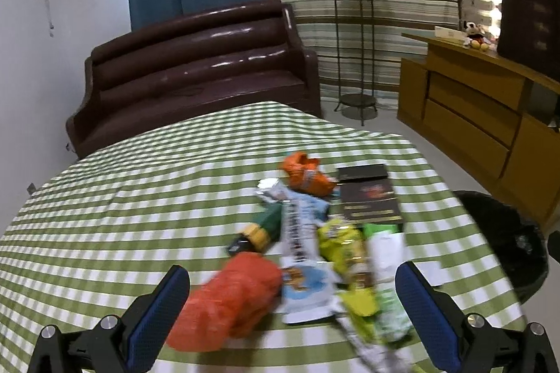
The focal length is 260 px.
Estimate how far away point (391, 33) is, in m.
1.541
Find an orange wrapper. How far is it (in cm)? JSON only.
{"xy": [307, 177], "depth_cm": 25.5}
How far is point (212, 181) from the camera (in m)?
0.316
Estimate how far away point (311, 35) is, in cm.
187.9
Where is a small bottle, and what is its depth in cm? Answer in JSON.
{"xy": [259, 235], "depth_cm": 21.7}
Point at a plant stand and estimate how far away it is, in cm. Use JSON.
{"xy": [358, 101], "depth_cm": 176.0}
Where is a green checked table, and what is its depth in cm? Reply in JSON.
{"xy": [122, 217], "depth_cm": 28.0}
